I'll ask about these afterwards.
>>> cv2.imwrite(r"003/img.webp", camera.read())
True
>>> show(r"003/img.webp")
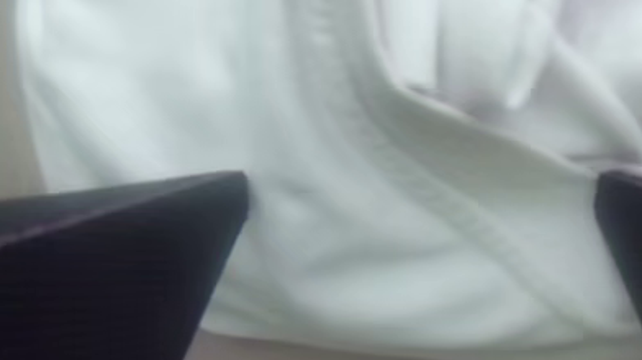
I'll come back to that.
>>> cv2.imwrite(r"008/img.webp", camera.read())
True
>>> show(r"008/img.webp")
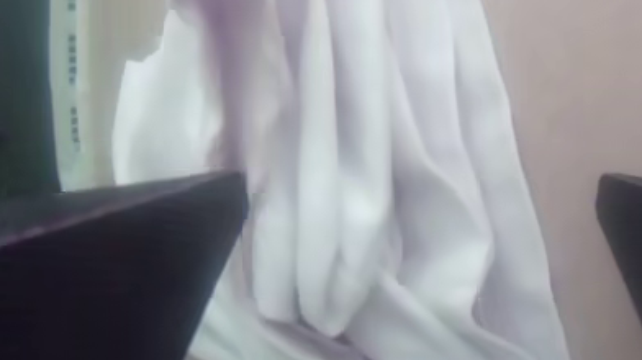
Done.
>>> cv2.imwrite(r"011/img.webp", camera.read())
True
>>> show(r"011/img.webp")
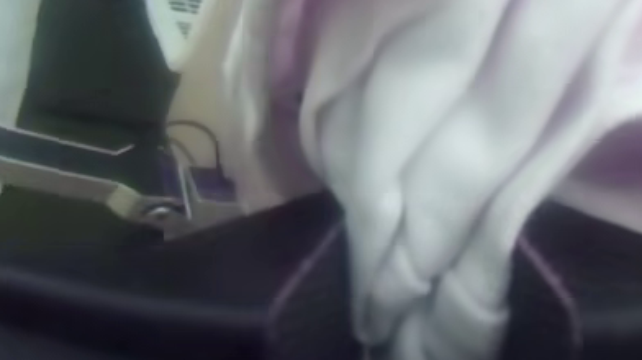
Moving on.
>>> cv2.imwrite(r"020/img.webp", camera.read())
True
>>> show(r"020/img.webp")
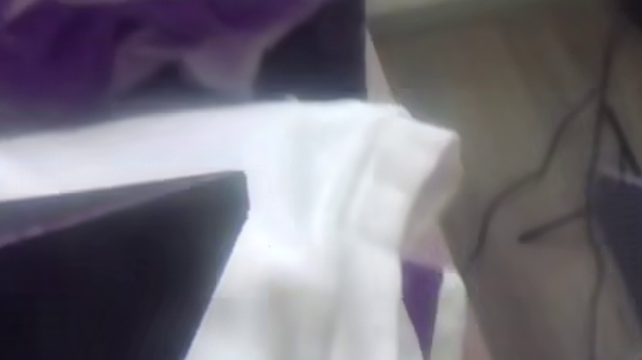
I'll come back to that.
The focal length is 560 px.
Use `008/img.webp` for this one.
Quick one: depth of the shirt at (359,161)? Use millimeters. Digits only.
124
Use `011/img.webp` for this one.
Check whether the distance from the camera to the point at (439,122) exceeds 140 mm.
no
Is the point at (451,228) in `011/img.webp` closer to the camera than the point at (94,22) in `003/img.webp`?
yes
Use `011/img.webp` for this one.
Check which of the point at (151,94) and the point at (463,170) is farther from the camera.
point at (151,94)
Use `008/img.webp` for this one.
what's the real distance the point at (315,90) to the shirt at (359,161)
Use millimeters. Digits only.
18
